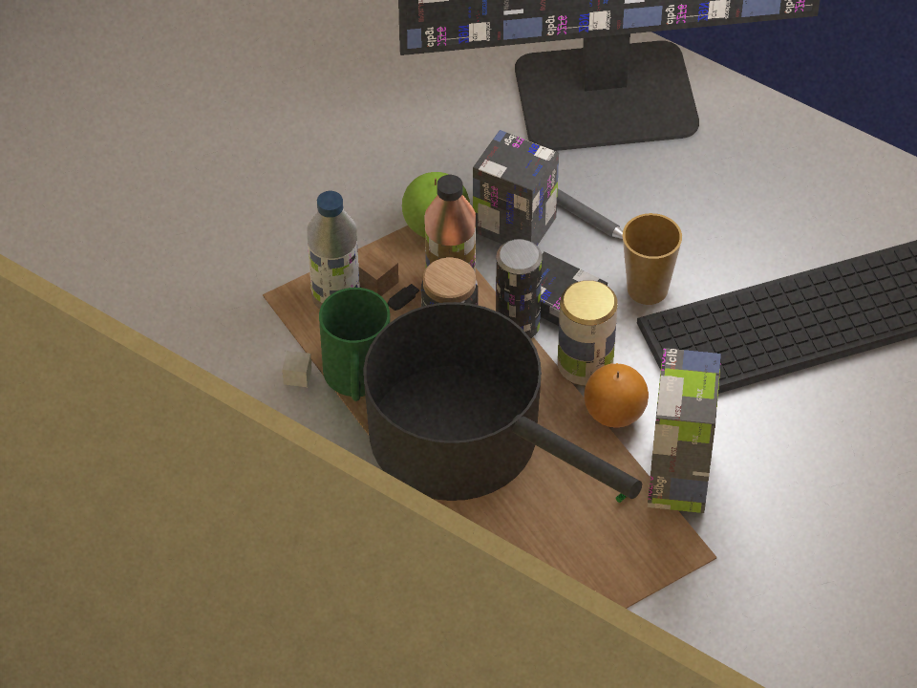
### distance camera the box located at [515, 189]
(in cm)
about 306 centimeters

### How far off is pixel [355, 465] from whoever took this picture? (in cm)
about 228 centimeters

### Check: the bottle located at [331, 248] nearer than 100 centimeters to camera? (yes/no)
no

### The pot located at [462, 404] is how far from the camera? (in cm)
about 299 centimeters

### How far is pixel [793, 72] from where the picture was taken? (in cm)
about 443 centimeters

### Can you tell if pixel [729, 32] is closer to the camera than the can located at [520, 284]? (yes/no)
no

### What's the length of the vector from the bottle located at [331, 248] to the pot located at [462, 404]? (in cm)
about 24 centimeters

